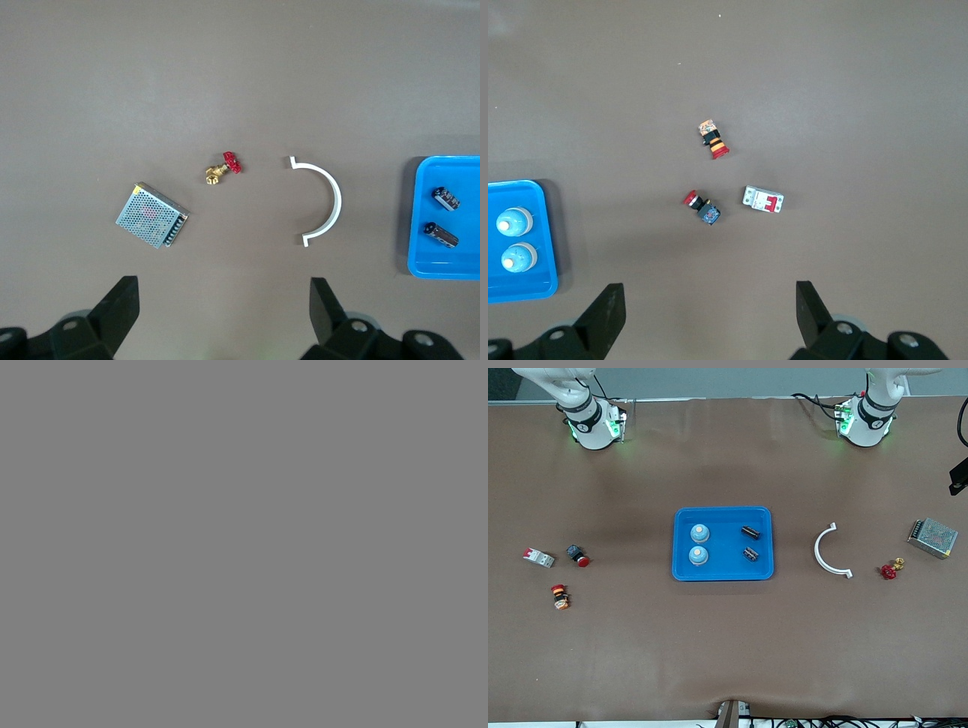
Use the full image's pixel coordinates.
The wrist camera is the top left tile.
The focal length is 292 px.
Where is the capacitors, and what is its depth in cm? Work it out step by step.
Position in the image: (446, 198)
Endpoints: (436, 188), (455, 208)
Size in pixels = √((455 - 436)² + (208 - 188)²) = 28 px
True size ≈ 5.5 cm
Depth = focal length × true size / size in pixels = 292 × 5.5 / 28 = 57.4 cm
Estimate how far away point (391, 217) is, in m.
0.63
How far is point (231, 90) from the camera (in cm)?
60.8
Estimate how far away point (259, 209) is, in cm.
64.5
